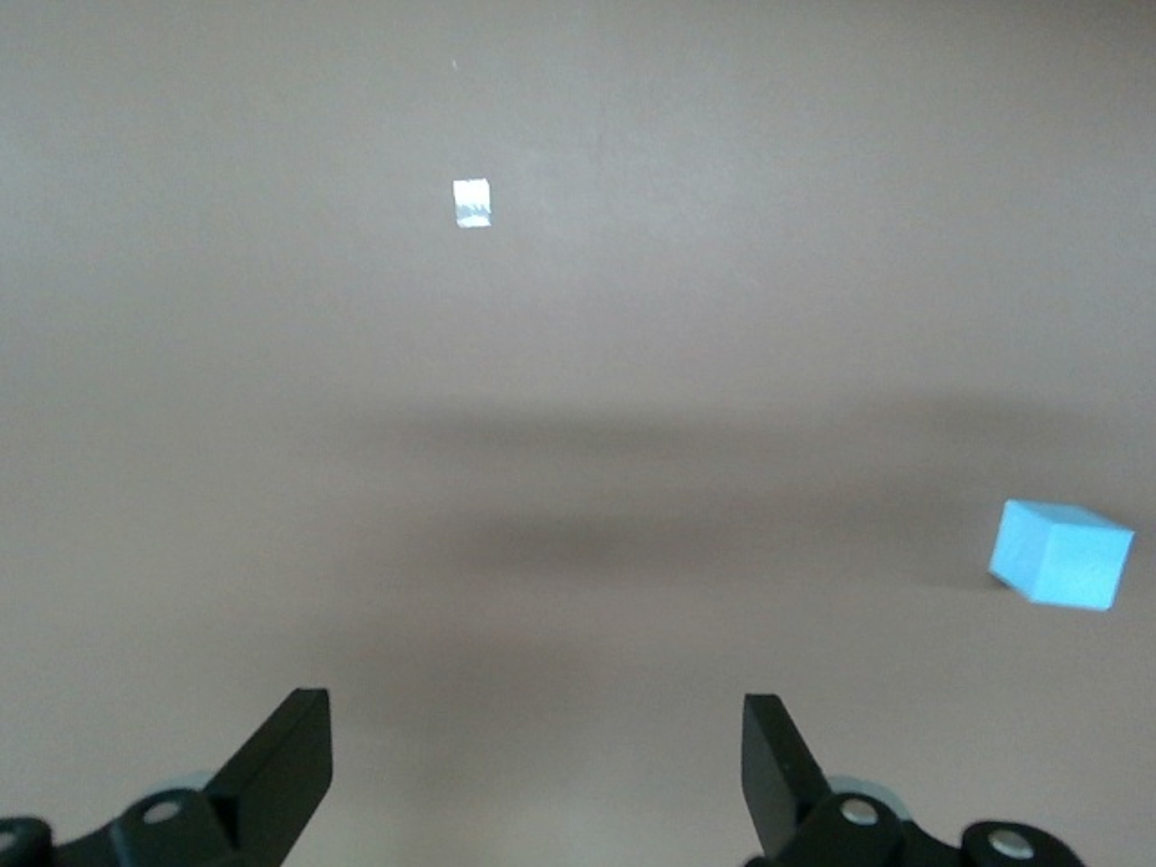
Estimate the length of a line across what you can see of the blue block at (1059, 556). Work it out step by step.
Physical span ≈ 8.0 cm
Edge pixels: (1048, 603), (1072, 506)
Apparent span = √((1072 - 1048)² + (603 - 506)²) = 100 px
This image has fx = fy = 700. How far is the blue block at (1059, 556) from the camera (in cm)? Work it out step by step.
Distance from the camera = focal length · physical span / apparent span = 700 · 8.0 / 100 = 56.0 cm
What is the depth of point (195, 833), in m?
0.098
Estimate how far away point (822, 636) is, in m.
0.588
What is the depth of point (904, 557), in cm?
57.0
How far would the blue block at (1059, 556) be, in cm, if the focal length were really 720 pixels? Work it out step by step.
Distance from the camera = focal length · physical span / apparent span = 720 · 8.0 / 100 = 57.6 cm
